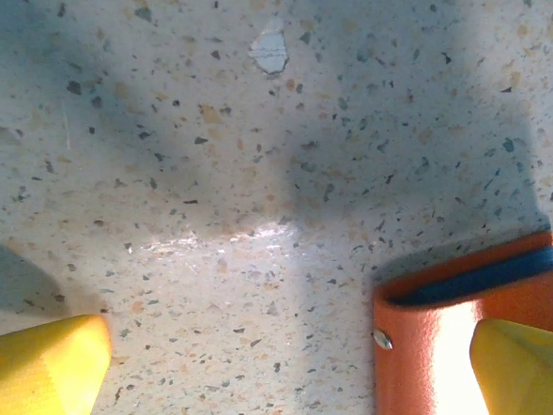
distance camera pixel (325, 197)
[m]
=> Around 0.096 meters.
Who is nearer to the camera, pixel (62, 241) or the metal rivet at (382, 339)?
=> Pixel (62, 241).
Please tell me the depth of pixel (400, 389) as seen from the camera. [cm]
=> Around 11.8 centimeters.
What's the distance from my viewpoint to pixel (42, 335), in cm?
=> Around 7.9 centimeters.
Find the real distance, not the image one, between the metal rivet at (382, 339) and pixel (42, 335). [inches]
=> Around 3.6 inches.
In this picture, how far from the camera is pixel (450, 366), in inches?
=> Around 4.5 inches.
